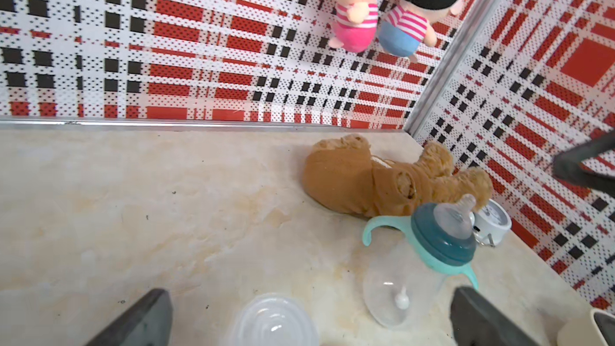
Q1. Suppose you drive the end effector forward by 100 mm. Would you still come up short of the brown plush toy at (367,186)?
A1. yes

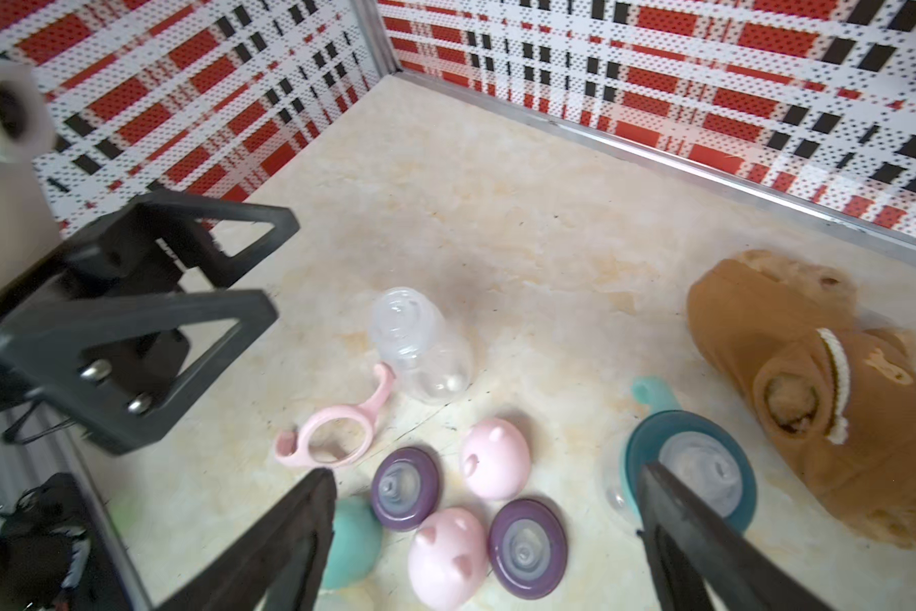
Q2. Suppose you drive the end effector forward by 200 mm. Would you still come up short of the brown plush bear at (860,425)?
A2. no

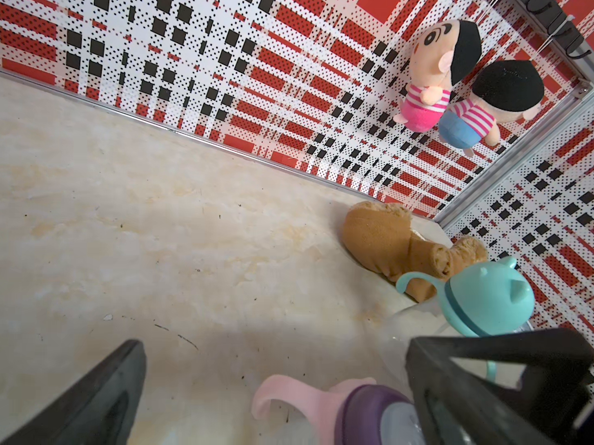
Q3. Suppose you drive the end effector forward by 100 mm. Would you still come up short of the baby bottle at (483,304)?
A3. yes

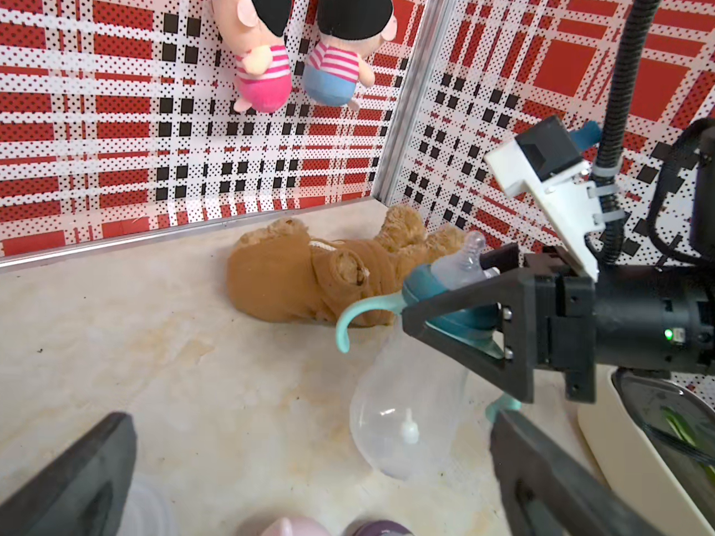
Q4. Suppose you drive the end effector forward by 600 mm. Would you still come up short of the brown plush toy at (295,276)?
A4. no

